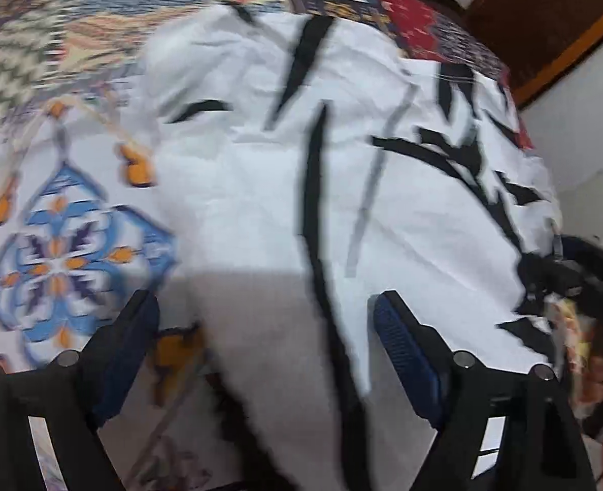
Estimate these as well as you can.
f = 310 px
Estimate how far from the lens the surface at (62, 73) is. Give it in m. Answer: 0.121 m
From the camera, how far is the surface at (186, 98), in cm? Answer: 13.4 cm
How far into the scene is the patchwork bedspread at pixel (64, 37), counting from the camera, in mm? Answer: 128 mm
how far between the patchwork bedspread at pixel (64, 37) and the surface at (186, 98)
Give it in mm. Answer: 121 mm
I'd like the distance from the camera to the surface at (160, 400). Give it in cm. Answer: 9.9 cm
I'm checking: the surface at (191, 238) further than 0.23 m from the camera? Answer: No
